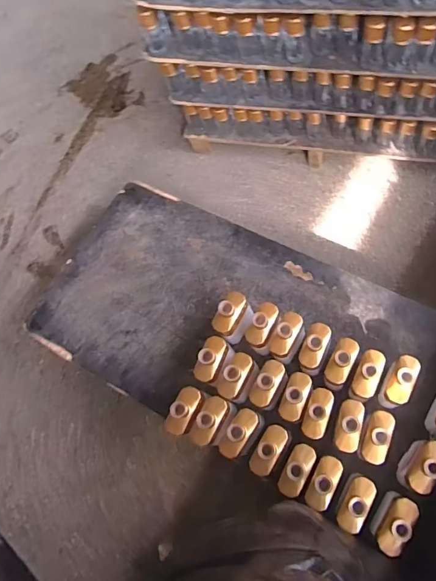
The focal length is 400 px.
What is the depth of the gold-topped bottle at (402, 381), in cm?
99.2
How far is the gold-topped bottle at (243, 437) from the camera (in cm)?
98.4
